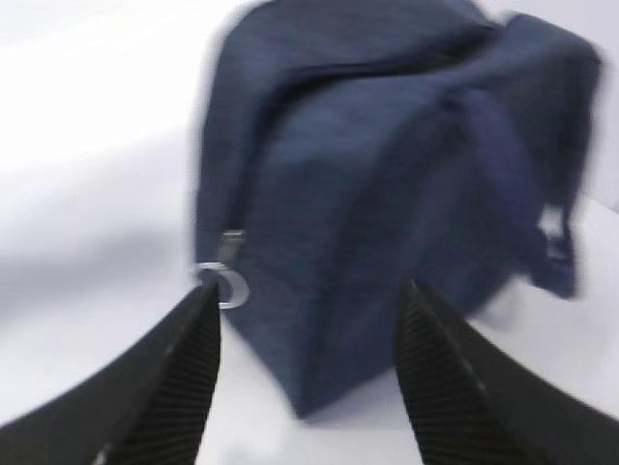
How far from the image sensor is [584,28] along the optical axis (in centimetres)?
47.8

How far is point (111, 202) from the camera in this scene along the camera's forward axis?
369 mm

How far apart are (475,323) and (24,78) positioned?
480 millimetres

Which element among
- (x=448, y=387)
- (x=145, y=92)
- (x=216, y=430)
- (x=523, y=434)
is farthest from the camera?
(x=145, y=92)

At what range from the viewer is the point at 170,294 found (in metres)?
0.32

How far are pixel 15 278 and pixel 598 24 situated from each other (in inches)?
21.44

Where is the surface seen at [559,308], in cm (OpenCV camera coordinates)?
(20.3, 7.7, 39.2)

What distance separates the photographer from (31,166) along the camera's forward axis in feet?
1.25

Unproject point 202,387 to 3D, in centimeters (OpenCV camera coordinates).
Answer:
(-2.4, 3.7, 10.3)

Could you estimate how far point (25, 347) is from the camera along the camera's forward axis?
27.2 cm

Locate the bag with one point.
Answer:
[387, 166]

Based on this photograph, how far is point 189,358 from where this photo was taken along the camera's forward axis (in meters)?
0.09

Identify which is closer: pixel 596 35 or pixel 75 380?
pixel 75 380

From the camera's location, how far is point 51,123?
43.1 centimetres

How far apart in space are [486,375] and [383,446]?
22.6 centimetres

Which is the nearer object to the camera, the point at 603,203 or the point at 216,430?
the point at 216,430

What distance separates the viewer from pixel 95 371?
0.886ft

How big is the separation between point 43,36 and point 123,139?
0.23 meters
